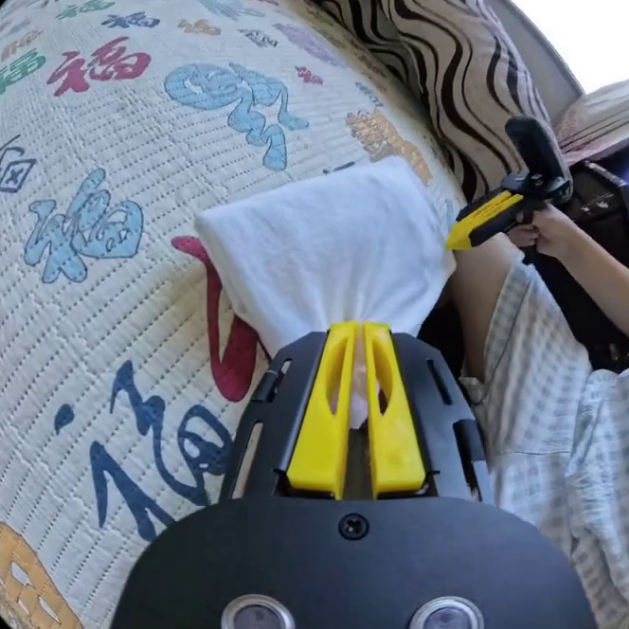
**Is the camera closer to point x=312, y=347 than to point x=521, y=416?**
yes

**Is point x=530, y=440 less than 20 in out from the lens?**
yes

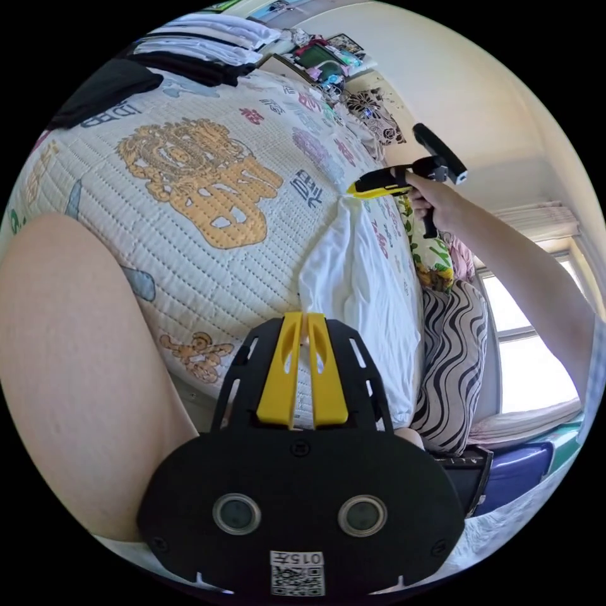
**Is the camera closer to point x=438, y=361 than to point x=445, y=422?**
no

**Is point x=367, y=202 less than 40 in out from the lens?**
yes

